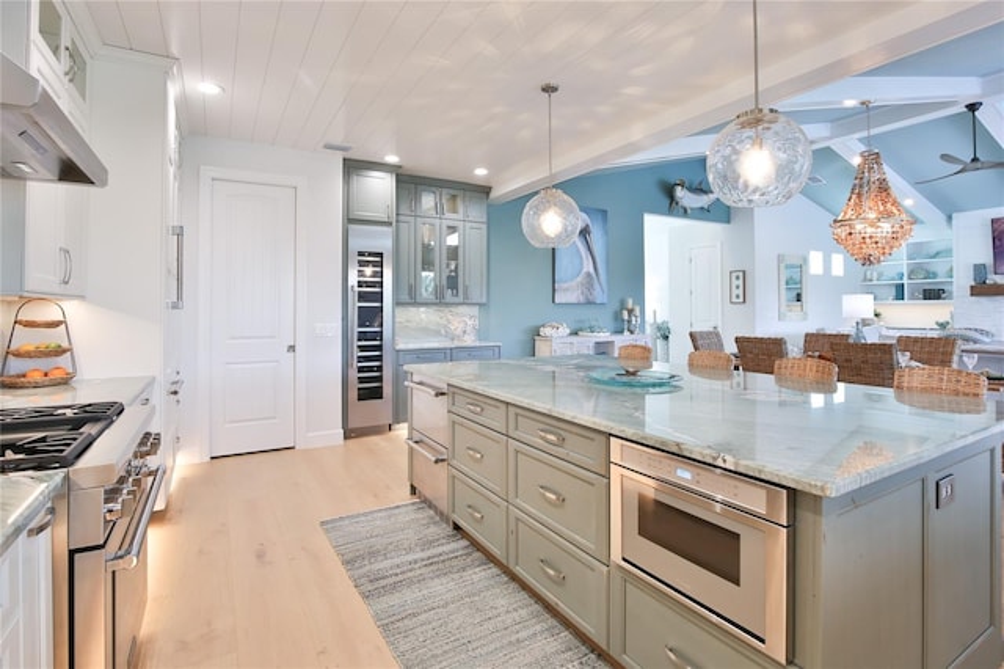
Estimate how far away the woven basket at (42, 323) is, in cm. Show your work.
Opposite edges: (14, 322), (65, 323)
Actual span ≈ 24.4 cm
Span in pixels = √((65 - 14)² + (323 - 322)²) = 51 px
Focal length ≈ 510 px
Distance = focal length · actual span / span in pixels = 510 · 24.4 / 51 = 244.0 cm
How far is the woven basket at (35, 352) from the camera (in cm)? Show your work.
Opposite edges: (7, 352), (70, 352)
Actual span ≈ 29.8 cm
Span in pixels = 70 - 7 = 63 px
Distance = focal length · actual span / span in pixels = 510 · 29.8 / 63 = 241.2 cm
